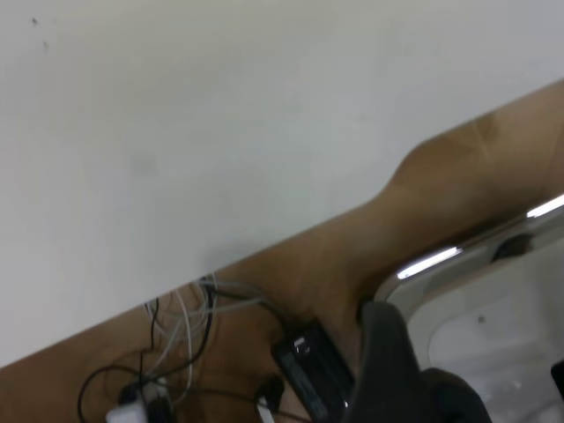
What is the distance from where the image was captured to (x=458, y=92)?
419mm

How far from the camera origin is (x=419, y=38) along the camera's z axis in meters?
0.42

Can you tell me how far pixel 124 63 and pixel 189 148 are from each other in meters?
0.08

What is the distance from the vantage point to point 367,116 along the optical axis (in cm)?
42.0

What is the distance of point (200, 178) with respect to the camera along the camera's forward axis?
0.42 meters

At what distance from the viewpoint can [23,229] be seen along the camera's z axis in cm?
42.3

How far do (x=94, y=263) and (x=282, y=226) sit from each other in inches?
5.85

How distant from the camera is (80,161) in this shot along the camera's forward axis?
1.386ft

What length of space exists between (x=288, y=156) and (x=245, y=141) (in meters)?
0.04

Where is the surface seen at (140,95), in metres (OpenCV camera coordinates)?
(-0.114, -0.095, 0.422)

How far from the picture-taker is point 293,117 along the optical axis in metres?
0.42

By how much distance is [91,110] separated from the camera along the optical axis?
1.385 feet

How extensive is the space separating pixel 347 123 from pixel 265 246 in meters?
0.12

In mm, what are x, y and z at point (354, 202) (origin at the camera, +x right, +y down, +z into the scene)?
(52, -12, 420)

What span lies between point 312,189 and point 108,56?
7.42 inches

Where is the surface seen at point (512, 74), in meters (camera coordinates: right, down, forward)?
(0.172, -0.110, 0.419)

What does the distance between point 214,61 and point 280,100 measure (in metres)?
0.06

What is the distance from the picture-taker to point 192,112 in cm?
42.1
